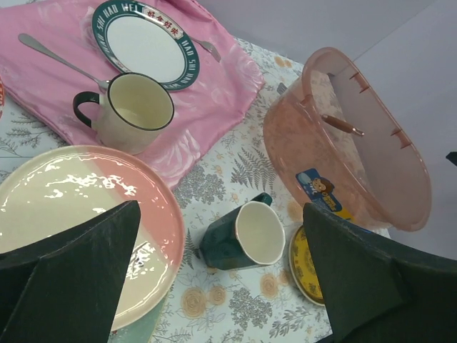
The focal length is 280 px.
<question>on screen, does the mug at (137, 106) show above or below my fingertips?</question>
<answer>above</answer>
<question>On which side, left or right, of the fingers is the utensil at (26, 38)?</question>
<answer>left</answer>
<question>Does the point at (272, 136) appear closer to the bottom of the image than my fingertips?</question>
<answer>no</answer>
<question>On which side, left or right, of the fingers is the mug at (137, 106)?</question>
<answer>left</answer>
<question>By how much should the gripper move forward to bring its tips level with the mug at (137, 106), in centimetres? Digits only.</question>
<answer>25.2</answer>
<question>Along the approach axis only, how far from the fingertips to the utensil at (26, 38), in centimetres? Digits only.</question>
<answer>31.6</answer>
